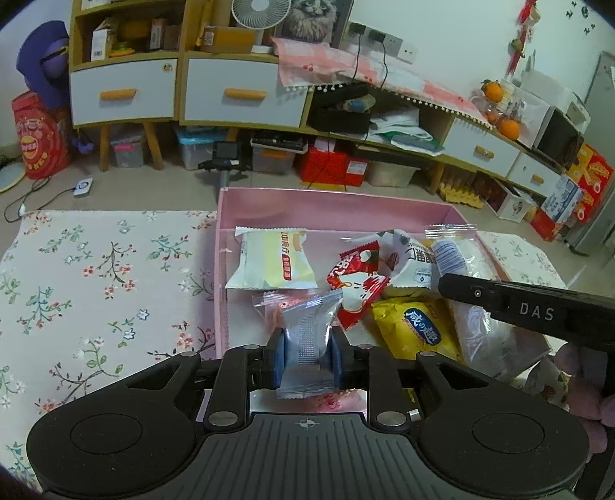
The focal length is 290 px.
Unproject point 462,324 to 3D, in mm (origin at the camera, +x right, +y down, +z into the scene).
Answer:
(103, 39, 169)

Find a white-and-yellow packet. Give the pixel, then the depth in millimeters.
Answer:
[273,262], 212 millimeters

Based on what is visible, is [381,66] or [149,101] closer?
[149,101]

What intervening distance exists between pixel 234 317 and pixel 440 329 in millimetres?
148

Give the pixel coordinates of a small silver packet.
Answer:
[307, 323]

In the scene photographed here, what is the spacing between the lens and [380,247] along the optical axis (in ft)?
0.710

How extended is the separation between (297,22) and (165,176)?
720mm

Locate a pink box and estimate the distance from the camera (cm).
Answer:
(330, 196), 25.7 cm

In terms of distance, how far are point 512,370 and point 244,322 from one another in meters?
0.191

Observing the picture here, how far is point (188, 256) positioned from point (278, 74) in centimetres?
71.0

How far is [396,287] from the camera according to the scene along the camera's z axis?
0.631 ft

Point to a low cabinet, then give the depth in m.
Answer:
[238,96], 0.712 m

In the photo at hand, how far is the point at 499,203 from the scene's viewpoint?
4.049 ft

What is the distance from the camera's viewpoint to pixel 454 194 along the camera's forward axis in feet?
3.894

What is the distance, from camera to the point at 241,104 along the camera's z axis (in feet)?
2.416

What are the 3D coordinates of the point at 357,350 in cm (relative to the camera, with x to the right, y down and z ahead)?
(1.8, 3.2, 10.4)

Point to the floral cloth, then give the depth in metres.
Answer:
(96, 277), 0.186 metres

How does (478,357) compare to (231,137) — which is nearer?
(478,357)

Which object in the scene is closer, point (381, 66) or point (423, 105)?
point (381, 66)

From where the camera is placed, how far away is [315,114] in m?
0.801

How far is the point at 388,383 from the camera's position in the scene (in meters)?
0.075

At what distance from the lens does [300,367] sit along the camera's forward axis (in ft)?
0.411
